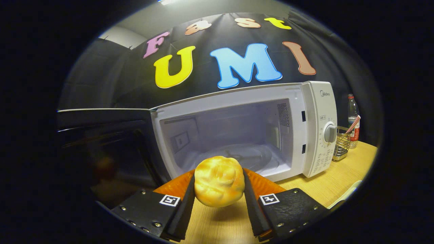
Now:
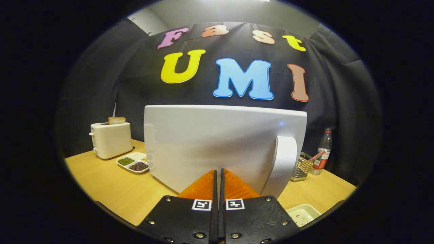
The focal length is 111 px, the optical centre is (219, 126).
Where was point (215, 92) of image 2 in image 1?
[220, 84]
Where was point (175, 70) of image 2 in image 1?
[170, 73]
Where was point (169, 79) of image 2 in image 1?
[166, 84]
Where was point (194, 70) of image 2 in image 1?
[190, 67]
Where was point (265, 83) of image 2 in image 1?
[269, 63]
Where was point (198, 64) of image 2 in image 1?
[191, 61]
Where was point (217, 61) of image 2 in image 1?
[211, 53]
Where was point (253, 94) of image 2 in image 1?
[261, 77]
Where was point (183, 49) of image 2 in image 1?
[171, 51]
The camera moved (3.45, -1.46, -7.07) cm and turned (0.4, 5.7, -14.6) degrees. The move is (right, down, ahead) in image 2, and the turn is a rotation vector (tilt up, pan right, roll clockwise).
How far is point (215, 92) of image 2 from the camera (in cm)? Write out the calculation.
Same point in image 1: (220, 84)
Lens distortion: too large to triangulate
Estimated depth ≈ 57.1 cm
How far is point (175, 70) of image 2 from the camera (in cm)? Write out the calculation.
Same point in image 1: (170, 73)
Lens distortion: too large to triangulate
Estimated depth ≈ 58.3 cm
